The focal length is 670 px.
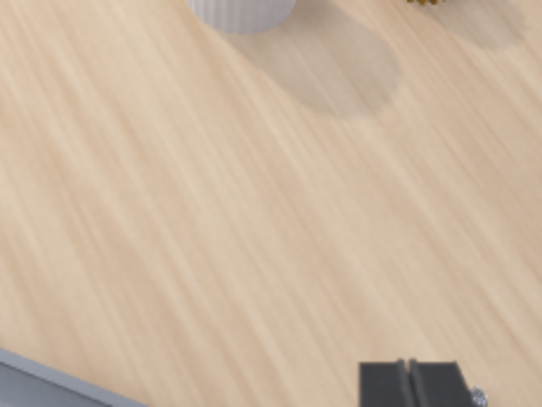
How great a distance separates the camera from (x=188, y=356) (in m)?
0.178

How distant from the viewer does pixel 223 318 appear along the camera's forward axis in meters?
0.183

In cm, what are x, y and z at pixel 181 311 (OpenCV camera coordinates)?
(-2.4, 2.9, 18.3)

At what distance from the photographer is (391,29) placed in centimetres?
23.0

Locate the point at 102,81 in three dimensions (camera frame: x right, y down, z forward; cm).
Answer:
(-5.2, -3.8, 21.2)

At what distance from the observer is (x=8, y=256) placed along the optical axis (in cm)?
18.6

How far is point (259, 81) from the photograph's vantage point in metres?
0.217

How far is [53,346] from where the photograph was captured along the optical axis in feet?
0.580

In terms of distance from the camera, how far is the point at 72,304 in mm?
182

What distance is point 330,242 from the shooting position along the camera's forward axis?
194 millimetres

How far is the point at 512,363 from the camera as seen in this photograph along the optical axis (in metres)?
0.182
